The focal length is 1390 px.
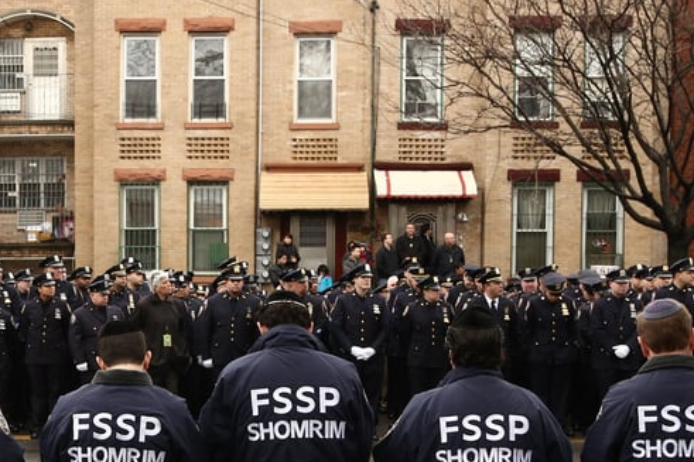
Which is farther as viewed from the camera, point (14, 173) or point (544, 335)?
point (14, 173)

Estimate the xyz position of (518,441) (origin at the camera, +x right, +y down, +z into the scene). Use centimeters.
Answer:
(68, 84, 565)

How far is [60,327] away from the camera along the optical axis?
723 inches

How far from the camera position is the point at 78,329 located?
1788 centimetres

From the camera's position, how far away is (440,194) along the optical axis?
30885 millimetres

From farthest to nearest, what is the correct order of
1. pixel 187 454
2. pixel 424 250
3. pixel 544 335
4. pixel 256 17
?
pixel 256 17, pixel 424 250, pixel 544 335, pixel 187 454

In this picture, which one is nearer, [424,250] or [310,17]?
[424,250]

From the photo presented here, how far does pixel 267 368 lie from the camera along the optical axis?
5789 millimetres

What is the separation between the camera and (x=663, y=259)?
106 ft

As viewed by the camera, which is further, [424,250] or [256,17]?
[256,17]

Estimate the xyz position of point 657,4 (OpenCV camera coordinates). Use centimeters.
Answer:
(525, -383, 2529)

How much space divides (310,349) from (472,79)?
24523 mm

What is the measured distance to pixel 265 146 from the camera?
32.0m

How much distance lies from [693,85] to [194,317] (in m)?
11.4

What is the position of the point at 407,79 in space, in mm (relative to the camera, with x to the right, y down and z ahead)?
(1309, -3350, 32004)

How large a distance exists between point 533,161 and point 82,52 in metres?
10.5

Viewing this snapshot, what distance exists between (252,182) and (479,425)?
87.0ft

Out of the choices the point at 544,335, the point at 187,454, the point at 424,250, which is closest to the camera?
the point at 187,454

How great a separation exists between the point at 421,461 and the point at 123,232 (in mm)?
26773

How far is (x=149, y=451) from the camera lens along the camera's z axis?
539 cm

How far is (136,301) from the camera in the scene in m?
18.6

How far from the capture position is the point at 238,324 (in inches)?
742

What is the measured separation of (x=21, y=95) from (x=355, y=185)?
9.83 m
